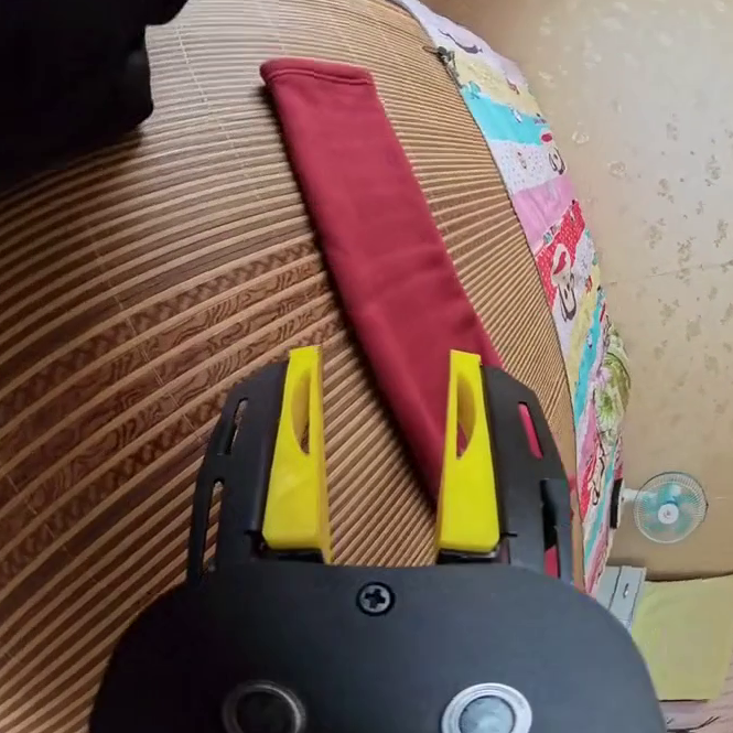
Given the spot at pixel [548, 405] and the spot at pixel [581, 581], return the one closer to the camera.
the spot at pixel [548, 405]
What distance is the spot at pixel [648, 375] from the camera at in millimeters? Don't use digits.
one thousand ninety-six millimetres
Checking: how far is the spot at pixel [628, 215] from my camera right now in millimeters? Don't use digits.
eight hundred ninety-one millimetres
The spot at pixel [636, 448] farther than the spot at pixel [625, 157] by in millimeters? Don't use digits.
four hundred eighty-three millimetres
